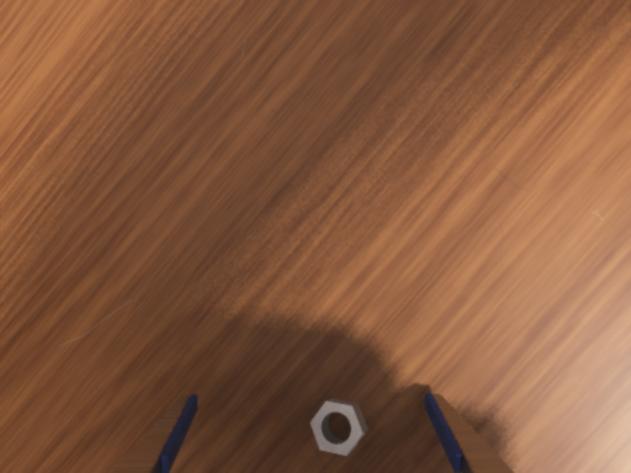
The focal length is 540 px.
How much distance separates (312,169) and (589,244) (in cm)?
8.0

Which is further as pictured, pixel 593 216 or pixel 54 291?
pixel 54 291

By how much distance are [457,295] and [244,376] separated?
67 millimetres

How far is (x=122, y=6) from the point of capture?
0.661ft

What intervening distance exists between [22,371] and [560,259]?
0.177 meters

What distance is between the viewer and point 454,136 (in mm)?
154

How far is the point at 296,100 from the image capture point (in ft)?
0.565

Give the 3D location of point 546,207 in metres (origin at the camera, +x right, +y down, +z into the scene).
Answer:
(0.062, -0.008, 0.143)

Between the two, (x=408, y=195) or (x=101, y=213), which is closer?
(x=408, y=195)

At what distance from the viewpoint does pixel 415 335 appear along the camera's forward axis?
0.148 meters

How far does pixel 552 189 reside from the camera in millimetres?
144

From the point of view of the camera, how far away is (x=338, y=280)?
0.158m

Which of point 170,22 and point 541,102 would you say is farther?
point 170,22

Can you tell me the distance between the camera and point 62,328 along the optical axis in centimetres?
18.5

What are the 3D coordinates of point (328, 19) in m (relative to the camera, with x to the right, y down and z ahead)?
(0.004, -0.070, 0.174)

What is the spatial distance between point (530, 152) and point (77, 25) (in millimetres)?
172

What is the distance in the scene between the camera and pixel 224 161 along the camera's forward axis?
0.176 metres
